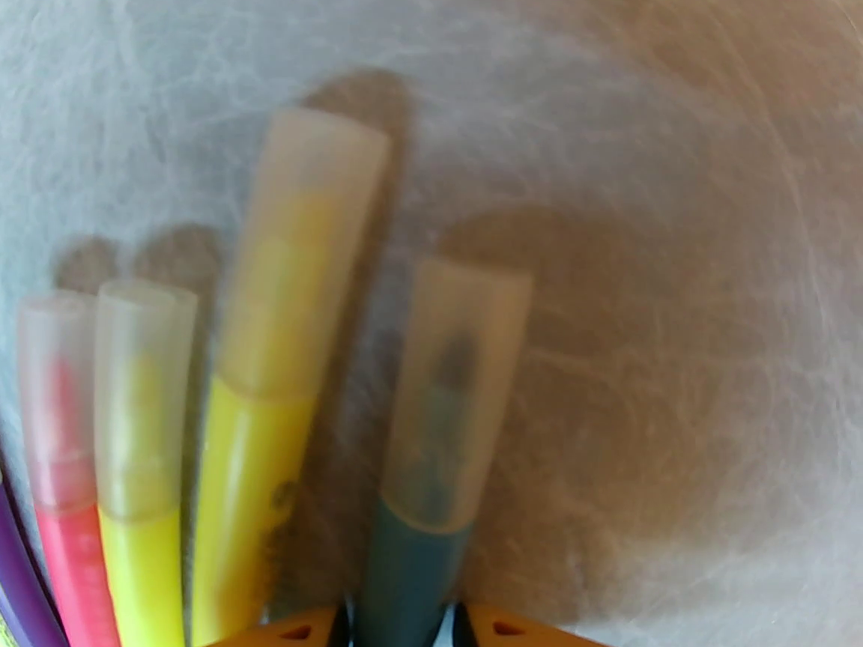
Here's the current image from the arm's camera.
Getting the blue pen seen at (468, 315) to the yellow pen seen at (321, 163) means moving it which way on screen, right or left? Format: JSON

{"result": "left"}

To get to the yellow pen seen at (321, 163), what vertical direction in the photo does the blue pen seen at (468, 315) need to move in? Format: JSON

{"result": "up"}

